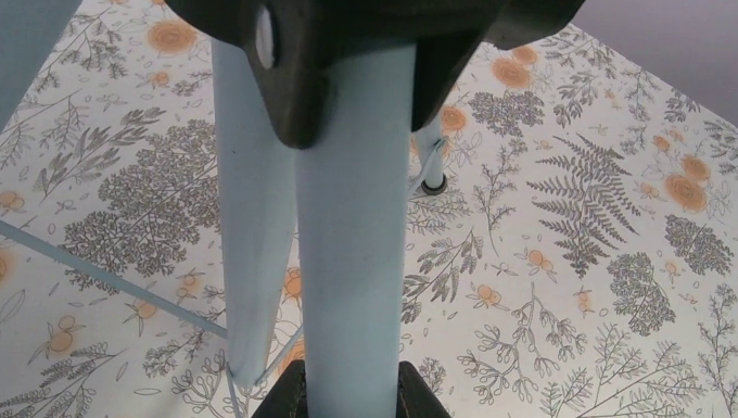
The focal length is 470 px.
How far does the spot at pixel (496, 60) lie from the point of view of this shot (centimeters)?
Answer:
49.1 cm.
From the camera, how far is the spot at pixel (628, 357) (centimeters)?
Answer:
33.8 cm.
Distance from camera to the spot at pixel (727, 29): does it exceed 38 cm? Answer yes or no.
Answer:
Yes.
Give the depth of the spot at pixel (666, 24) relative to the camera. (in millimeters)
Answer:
554 mm.
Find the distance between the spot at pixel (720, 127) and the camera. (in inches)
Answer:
20.5 in.
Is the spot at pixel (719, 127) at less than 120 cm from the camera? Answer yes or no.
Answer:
Yes.
